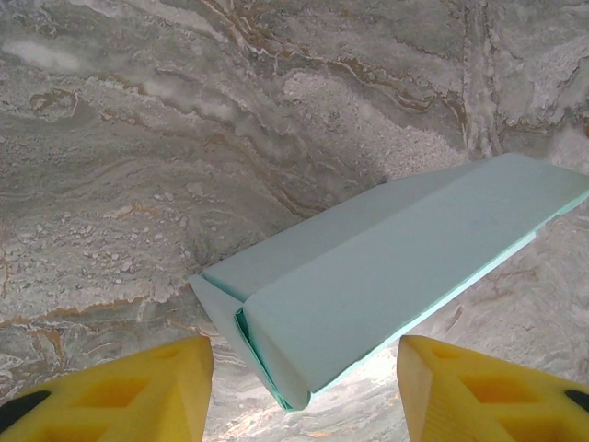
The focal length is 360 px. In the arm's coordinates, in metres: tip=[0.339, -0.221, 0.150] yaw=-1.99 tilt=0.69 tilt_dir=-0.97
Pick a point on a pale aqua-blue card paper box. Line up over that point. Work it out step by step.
Pale aqua-blue card paper box: at (306, 303)
Where the gripper would land: (287, 347)
Offset right in the picture ≈ 0.010 m
Offset up in the picture ≈ 0.011 m
Picture right, in the arm's axes = (cos(yaw), sin(yaw)) = (cos(-1.99), sin(-1.99)) = (-0.407, -0.913)
Picture up, in the arm's axes = (-sin(yaw), cos(yaw)) = (0.913, -0.407)
Move = offset right × picture right + offset up × picture up = 0.010 × (-0.407, -0.913) + 0.011 × (0.913, -0.407) = (0.006, -0.014) m
New position = tip + move = (0.339, -0.221) + (0.006, -0.014) = (0.345, -0.235) m
Distance to move = √(0.006² + (-0.014)²) = 0.015 m
Lined up before moving (within 0.02 m)? 0.015 < 0.02, so yes
